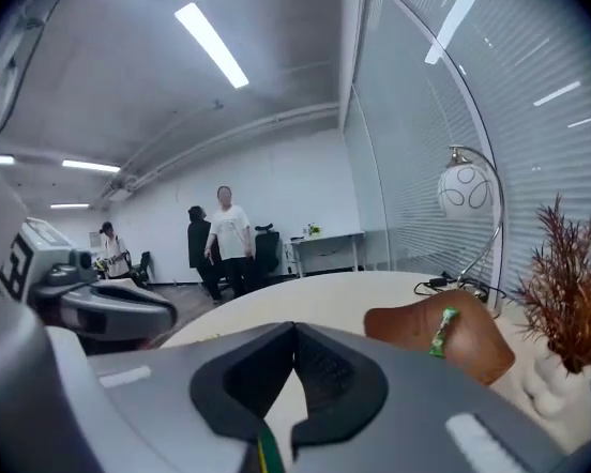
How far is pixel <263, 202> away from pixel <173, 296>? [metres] approx. 2.84 m
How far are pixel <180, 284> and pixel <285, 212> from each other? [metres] approx. 3.44 m
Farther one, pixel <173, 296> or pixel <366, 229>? pixel <173, 296>
